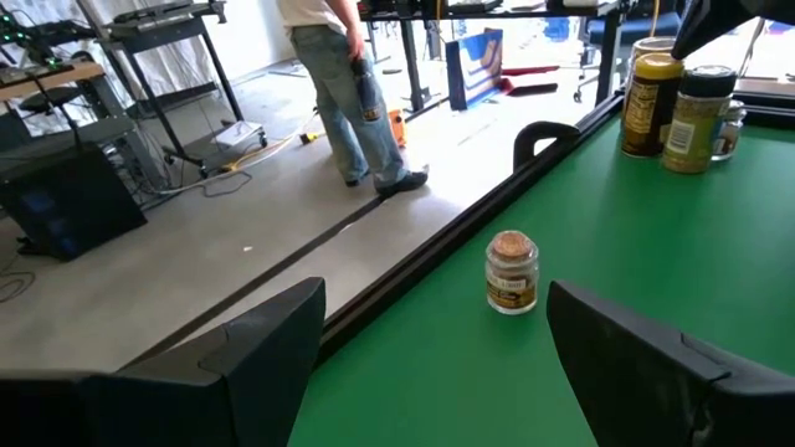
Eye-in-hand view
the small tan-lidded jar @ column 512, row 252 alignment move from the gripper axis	Right by 71 mm, then down by 64 mm
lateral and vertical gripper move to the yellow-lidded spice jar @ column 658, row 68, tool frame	Right by 262 mm, then up by 69 mm
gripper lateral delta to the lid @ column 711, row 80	Right by 290 mm
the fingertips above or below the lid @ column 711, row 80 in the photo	Below
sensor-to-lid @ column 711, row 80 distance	388 mm
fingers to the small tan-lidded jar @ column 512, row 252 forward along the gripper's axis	177 mm
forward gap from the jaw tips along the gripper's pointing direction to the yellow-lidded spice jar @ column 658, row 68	359 mm
